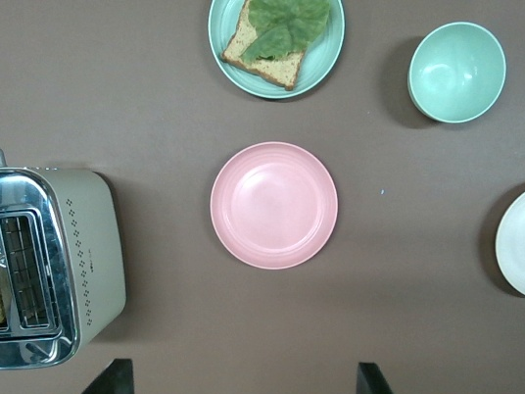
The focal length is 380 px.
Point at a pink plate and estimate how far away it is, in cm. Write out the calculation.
Pixel: (273, 203)
Edges: (274, 142), (274, 269)
Span in the image = 269 − 142 = 127 px
True span ≈ 19.9 cm
Depth = focal length × true span / span in the image = 380 × 19.9 / 127 = 59.5 cm
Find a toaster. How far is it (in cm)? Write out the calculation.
Pixel: (47, 220)
Edges: (31, 168), (47, 365)
Span in the image = √((47 − 31)² + (365 − 168)²) = 198 px
True span ≈ 25.0 cm
Depth = focal length × true span / span in the image = 380 × 25.0 / 198 = 48.0 cm
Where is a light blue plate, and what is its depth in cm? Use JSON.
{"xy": [321, 56], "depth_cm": 56.1}
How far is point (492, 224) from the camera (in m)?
0.611
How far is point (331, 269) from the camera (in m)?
0.628
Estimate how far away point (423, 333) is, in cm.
64.3
